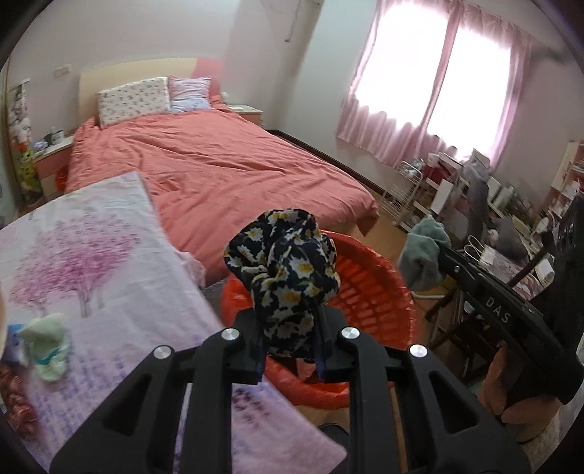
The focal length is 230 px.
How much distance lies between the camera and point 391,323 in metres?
0.325

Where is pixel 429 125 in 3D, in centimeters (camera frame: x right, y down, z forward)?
(131.5, -106.9, 163.4)

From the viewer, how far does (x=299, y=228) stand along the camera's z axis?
10.0 cm

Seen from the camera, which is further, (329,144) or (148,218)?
(329,144)

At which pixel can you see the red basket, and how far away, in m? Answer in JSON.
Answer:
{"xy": [376, 287], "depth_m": 0.367}

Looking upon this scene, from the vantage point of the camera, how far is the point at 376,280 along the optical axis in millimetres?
364

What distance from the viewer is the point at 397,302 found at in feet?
1.052

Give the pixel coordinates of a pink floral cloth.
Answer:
(91, 255)

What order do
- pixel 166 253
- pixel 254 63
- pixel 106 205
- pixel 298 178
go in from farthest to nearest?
pixel 254 63, pixel 298 178, pixel 106 205, pixel 166 253

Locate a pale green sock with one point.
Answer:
[47,339]

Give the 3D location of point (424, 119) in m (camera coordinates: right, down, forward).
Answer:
(1.259, -1.132, 1.627)

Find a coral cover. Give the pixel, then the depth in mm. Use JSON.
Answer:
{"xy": [218, 164], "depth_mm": 1019}

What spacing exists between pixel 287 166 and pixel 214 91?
5.118 feet

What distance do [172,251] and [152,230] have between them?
5.4 cm

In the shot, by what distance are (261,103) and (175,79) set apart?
4.260ft

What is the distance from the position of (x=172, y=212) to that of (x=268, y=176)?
490 millimetres

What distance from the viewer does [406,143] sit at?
1.855m

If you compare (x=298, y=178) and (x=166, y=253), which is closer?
(x=166, y=253)

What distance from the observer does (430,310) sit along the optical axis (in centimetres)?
116.6

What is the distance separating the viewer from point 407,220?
191.8cm

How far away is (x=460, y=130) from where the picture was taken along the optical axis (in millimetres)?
1444
